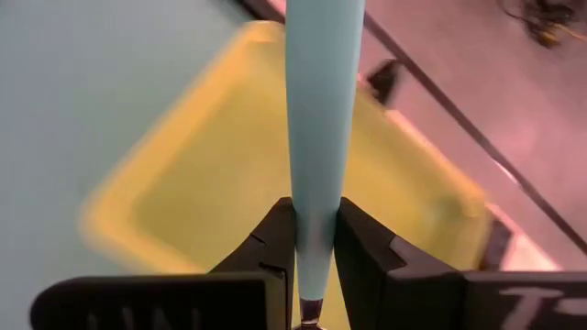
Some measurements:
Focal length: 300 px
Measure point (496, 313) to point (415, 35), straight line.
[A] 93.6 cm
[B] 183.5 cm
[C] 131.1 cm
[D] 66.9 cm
[B] 183.5 cm

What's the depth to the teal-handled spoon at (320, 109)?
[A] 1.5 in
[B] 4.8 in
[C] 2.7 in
[C] 2.7 in

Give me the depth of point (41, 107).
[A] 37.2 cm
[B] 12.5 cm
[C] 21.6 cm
[C] 21.6 cm

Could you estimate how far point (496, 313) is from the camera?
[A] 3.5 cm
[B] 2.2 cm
[A] 3.5 cm

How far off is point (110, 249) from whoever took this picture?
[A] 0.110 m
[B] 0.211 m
[B] 0.211 m

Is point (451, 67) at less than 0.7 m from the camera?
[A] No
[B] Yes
[A] No

